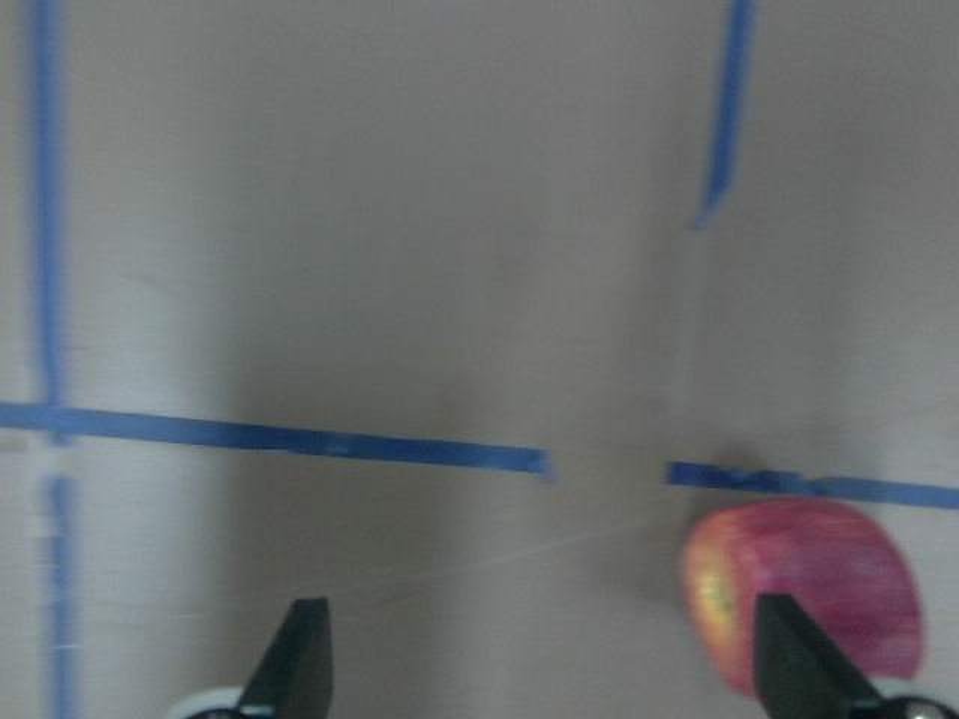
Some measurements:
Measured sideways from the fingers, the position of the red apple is 11.7 cm to the right.
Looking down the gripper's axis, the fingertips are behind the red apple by 11.2 cm.
